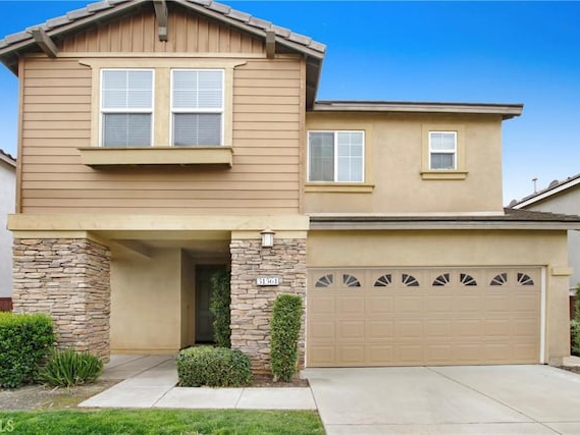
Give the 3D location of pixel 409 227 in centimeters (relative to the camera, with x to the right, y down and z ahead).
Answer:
(247, 21, 1026)

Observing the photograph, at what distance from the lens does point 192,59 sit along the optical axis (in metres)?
9.29

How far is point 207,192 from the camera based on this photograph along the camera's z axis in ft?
30.2

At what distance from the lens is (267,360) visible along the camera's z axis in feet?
29.5

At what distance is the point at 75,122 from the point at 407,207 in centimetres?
748

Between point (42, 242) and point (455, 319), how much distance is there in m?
8.36

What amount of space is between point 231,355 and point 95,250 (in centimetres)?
343

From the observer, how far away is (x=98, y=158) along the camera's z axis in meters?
8.82

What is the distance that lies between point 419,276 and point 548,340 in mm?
3012

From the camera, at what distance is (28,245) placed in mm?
8972

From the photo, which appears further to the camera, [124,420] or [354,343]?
[354,343]

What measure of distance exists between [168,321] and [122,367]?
2.30 m

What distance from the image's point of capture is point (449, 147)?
1214cm

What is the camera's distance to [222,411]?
6.59 meters

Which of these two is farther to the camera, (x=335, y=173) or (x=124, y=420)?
(x=335, y=173)

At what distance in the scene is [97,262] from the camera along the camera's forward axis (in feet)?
31.7

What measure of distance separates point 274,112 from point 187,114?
165cm

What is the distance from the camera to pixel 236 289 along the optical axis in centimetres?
912

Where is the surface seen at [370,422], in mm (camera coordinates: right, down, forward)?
(1011, 2574, 6222)

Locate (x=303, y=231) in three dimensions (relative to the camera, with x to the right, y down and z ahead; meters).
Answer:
(0.25, 0.27, 9.22)

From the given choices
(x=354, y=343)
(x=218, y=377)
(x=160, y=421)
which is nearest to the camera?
(x=160, y=421)

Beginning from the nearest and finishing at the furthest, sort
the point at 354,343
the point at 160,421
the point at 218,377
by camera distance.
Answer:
the point at 160,421 < the point at 218,377 < the point at 354,343

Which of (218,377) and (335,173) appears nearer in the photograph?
(218,377)
